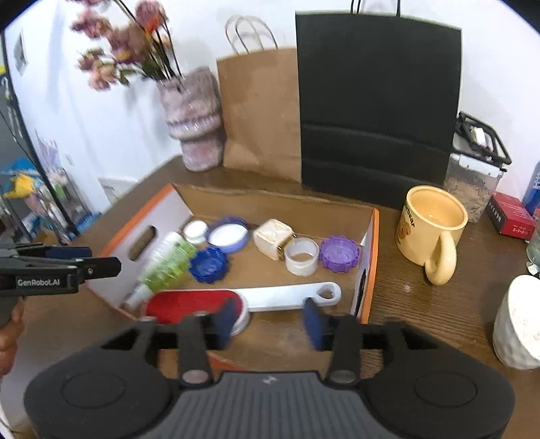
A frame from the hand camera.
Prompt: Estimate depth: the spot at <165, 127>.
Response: 26.6 in

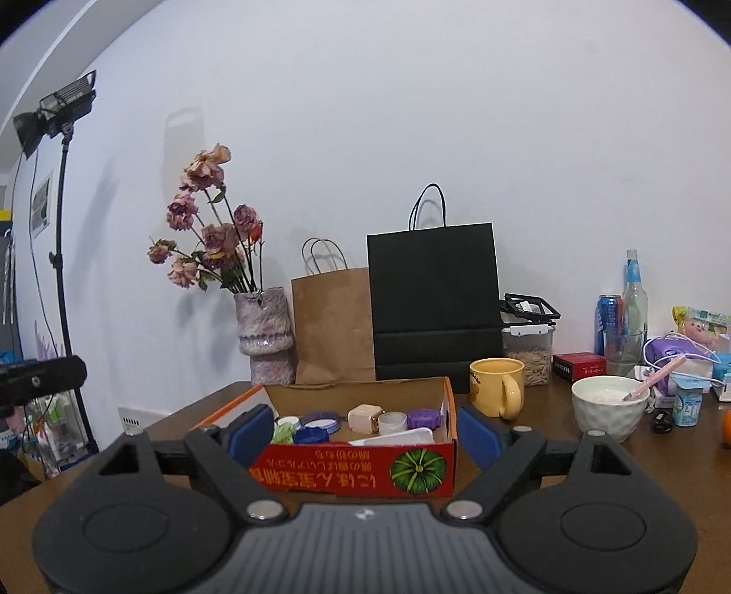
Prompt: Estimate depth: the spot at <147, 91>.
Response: 34.9 in

